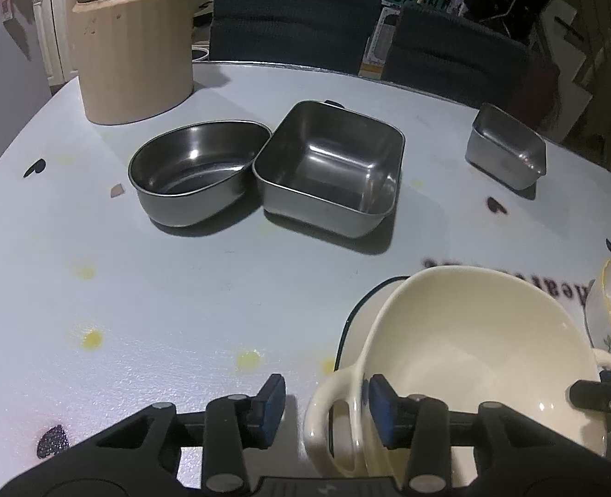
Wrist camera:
Can you see a big square metal dish? Answer: yes
At which pixel can you see the pale blue table, and how far away, in cm? Answer: (189, 289), 21.6 centimeters
Does the photo show a tan jar? Answer: yes
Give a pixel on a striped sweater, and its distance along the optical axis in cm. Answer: not in frame
